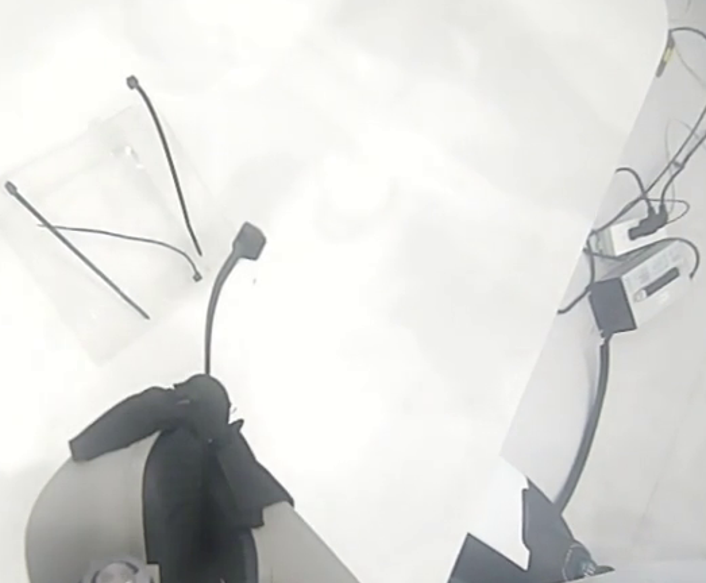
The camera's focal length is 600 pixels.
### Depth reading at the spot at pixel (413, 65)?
0.49 metres.

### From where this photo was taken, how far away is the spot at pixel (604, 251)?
1.72 metres.

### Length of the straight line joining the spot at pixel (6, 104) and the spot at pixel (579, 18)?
0.46 metres.

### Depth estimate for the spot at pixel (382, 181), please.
0.45 metres.

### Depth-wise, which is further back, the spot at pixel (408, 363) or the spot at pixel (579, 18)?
The spot at pixel (579, 18).

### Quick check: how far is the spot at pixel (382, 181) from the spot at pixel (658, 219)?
1.54 metres.

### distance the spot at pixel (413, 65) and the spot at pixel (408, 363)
0.20 metres.

